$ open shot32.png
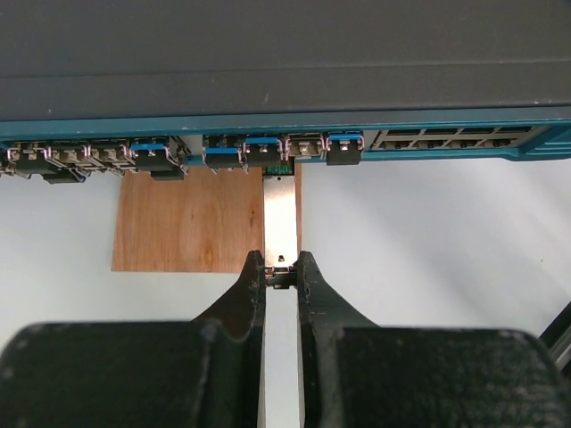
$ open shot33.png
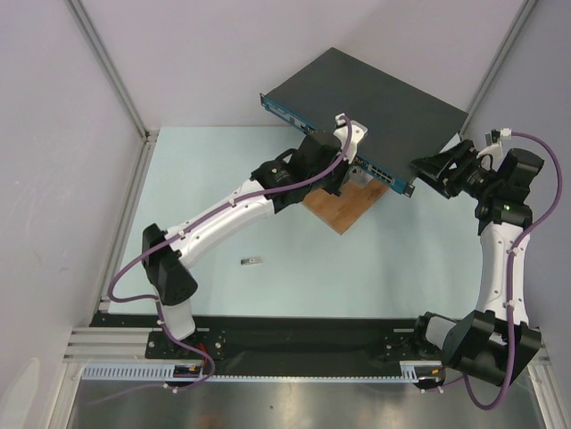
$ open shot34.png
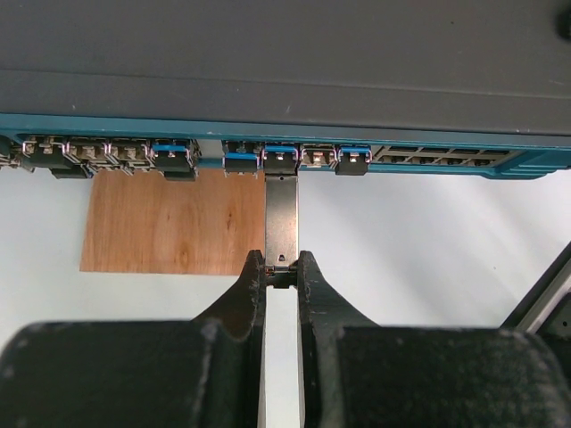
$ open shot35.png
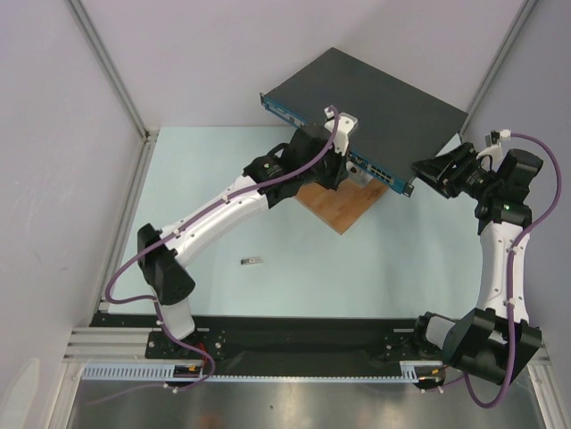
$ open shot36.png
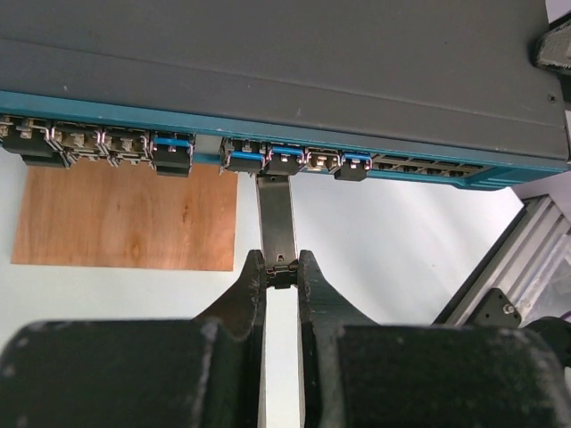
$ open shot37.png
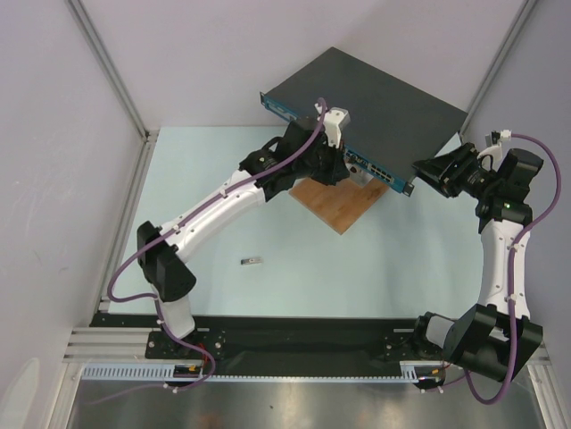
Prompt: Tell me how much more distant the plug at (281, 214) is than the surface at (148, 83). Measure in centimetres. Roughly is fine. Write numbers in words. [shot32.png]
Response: two centimetres

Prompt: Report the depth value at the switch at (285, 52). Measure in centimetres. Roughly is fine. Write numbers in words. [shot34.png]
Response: thirteen centimetres

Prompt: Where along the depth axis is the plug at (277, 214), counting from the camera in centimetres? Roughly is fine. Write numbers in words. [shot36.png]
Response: fourteen centimetres

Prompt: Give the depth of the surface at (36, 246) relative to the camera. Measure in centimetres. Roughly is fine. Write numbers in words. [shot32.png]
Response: forty-one centimetres

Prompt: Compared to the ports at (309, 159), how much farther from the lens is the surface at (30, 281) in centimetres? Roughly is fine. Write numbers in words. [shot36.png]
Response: twenty-one centimetres

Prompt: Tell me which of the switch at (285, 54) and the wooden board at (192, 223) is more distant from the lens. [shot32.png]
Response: the wooden board

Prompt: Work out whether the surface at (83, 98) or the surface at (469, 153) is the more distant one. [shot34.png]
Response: the surface at (469, 153)

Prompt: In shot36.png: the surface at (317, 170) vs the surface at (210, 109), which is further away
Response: the surface at (317, 170)

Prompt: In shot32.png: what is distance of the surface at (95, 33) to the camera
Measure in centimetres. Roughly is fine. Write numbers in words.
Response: twelve centimetres

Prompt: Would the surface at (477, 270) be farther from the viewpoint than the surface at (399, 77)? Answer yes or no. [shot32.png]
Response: yes

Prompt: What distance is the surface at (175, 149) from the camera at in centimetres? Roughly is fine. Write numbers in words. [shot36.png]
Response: twelve centimetres

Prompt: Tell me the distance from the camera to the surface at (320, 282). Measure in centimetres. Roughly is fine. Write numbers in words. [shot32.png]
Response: ten centimetres

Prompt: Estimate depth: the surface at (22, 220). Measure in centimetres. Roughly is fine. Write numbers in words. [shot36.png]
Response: thirty-four centimetres

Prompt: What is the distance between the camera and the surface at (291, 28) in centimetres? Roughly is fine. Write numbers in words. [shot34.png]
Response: thirteen centimetres

